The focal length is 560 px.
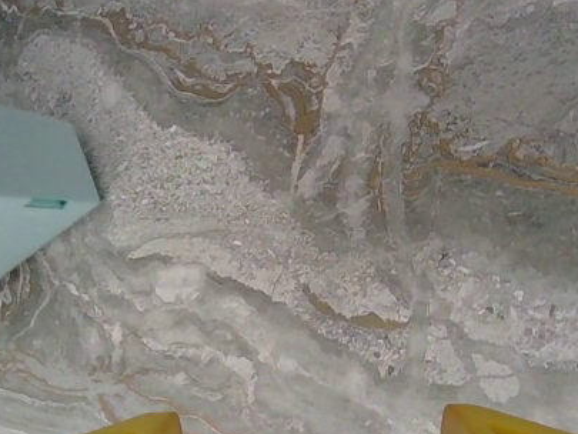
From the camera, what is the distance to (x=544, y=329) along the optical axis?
16.9cm

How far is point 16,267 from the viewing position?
26.4 cm

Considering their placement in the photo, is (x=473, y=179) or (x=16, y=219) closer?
(x=473, y=179)

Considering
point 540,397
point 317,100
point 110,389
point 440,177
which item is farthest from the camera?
point 110,389

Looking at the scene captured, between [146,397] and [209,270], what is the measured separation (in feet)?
0.192

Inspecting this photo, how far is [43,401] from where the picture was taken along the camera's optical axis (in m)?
0.248

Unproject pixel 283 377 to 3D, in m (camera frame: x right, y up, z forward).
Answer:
(-0.002, -0.059, 0.203)

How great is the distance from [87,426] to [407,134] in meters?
0.178

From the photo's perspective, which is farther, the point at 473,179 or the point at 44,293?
the point at 44,293

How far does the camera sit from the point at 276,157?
21.5 centimetres

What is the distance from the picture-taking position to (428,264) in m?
0.186

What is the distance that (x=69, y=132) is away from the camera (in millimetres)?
249

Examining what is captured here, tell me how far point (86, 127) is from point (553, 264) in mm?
203

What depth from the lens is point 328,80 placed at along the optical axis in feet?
0.689

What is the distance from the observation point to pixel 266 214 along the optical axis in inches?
8.42

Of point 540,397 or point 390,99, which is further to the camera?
point 390,99

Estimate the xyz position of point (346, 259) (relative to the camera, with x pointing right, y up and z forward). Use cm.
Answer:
(2.0, -1.5, 19.9)

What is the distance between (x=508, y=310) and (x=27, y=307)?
209 mm

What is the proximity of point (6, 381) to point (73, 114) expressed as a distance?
0.127 meters

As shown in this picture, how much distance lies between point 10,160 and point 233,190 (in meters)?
0.081

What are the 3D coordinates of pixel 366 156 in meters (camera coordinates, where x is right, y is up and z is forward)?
(0.028, 0.022, 0.200)

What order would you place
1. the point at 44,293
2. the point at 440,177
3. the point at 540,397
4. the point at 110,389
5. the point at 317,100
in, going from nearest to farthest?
the point at 540,397, the point at 440,177, the point at 317,100, the point at 110,389, the point at 44,293

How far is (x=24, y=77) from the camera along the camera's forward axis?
10.92 inches
